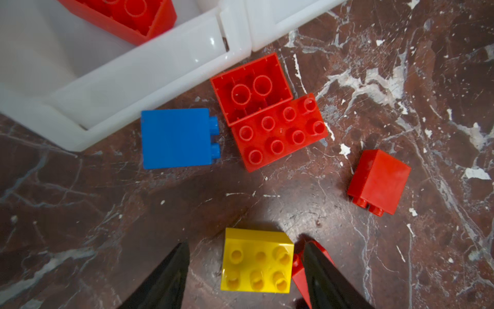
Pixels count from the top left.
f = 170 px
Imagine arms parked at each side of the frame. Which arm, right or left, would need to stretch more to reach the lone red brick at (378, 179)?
left
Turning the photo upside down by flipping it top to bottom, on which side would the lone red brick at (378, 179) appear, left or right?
right
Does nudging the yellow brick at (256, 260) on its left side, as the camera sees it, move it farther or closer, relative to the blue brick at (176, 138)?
farther
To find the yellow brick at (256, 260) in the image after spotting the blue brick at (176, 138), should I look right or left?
right
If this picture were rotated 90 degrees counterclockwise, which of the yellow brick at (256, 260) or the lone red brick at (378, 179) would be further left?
the lone red brick
